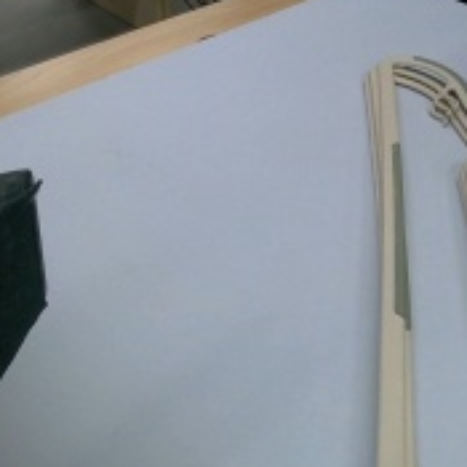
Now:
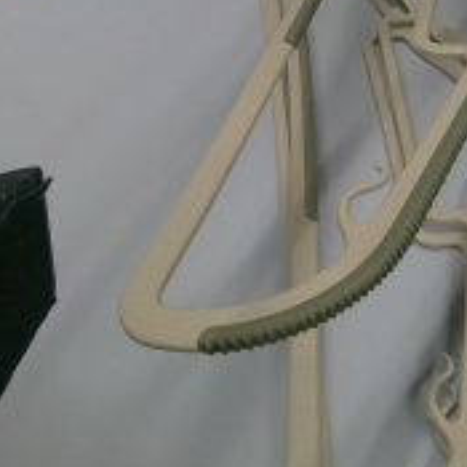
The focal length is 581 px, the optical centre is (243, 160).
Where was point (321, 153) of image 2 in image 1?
[415, 263]
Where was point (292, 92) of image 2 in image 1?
[393, 205]
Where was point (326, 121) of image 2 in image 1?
[421, 237]
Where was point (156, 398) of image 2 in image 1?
[259, 446]
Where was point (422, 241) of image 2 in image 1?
out of view
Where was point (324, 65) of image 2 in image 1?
[420, 189]
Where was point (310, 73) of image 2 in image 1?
[408, 193]
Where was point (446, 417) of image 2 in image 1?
out of view
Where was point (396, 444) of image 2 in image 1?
out of view
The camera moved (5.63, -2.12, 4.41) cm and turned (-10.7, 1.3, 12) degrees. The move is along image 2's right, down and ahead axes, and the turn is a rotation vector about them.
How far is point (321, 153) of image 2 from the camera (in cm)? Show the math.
In image 1: (415, 263)
Lens distortion: small
With the camera's turn undone = (415, 263) rotated by (10.7, -1.3, -12) degrees = (405, 118)
Disparity in x = 405 − 321 = 84 px
Pixels from centre = 405 − 243 = 162 px
Depth = (focal length × move right − pixels from centre × move ahead) ÷ disparity = (581 × 5.63 − 162 × 4.41) ÷ 84 = (3271.03 − 714.42) ÷ 84 = 2556.61 ÷ 84 = 30.4 cm
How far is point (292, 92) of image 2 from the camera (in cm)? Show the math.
In image 1: (393, 205)
Lens distortion: small
With the camera's turn undone = (393, 205) rotated by (10.7, -1.3, -12) degrees = (375, 66)
Disparity in x = 375 − 292 = 83 px
Pixels from centre = 375 − 243 = 132 px
Depth = (focal length × move right − pixels from centre × move ahead) ÷ disparity = (581 × 5.63 − 132 × 4.41) ÷ 83 = (3271.03 − 582.12) ÷ 83 = 2688.91 ÷ 83 = 32.4 cm
